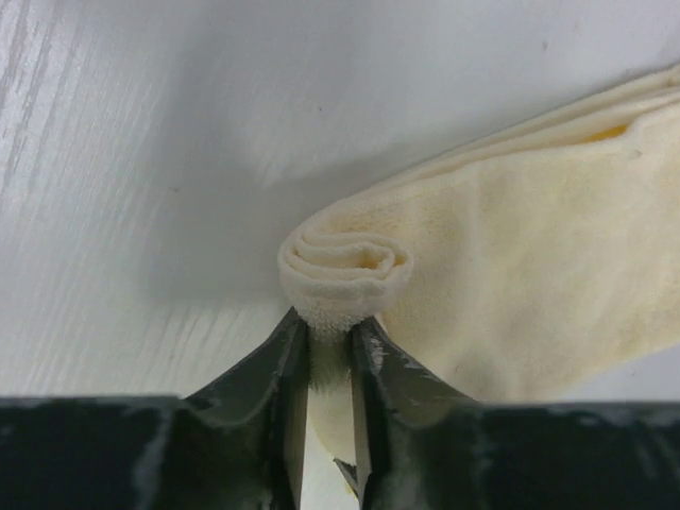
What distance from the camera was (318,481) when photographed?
20.2 centimetres

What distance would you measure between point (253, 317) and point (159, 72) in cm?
7.9

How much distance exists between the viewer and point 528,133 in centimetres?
16.4

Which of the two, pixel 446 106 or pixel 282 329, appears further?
pixel 446 106

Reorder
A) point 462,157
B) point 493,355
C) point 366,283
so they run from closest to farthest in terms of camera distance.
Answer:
point 366,283, point 462,157, point 493,355

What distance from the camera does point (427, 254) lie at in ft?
0.524

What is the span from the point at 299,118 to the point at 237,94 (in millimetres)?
19

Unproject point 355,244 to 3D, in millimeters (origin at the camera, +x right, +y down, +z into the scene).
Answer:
(5, -3, 140)

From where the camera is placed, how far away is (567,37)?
0.515ft

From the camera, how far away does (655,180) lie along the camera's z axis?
0.189m

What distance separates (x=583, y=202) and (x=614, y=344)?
3.51 inches

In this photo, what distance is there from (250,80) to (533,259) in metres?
0.129

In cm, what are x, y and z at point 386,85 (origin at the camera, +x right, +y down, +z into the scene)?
(1.4, -5.1, 13.9)

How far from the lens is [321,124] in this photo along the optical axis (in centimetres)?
13.6

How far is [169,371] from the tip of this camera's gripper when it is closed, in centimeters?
5.6

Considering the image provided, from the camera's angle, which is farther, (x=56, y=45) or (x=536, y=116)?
(x=536, y=116)

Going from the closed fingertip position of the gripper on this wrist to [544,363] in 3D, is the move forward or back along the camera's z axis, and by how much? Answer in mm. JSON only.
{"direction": "forward", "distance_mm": 64}

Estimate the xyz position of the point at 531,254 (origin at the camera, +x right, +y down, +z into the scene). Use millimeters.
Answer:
(76, 0, 183)

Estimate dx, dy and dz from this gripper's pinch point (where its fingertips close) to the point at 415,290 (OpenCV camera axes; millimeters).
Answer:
(30, -6, 14)

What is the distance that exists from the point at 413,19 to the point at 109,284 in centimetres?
11.7

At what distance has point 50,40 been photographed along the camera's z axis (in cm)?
10.3

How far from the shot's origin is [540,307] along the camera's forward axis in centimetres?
19.8

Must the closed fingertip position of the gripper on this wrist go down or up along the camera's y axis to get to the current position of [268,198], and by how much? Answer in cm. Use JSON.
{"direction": "up", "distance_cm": 3.6}

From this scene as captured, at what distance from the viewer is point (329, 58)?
12.9cm

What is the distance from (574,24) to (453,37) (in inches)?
1.92

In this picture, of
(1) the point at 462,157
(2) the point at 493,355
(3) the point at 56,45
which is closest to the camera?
(3) the point at 56,45
